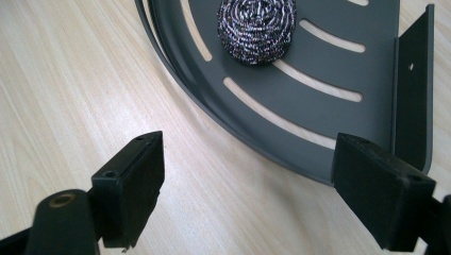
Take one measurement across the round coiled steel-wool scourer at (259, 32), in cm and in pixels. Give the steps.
Physical span: about 5.3 cm
Edges: (218, 32), (293, 32)
Apparent span = 293 - 218 = 75 px
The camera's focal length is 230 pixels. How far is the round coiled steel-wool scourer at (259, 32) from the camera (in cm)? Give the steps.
Distance from the camera = focal length * physical span / apparent span = 230 * 5.3 / 75 = 16.3 cm
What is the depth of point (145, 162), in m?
0.079
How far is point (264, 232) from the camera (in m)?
0.174
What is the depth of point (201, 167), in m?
0.189
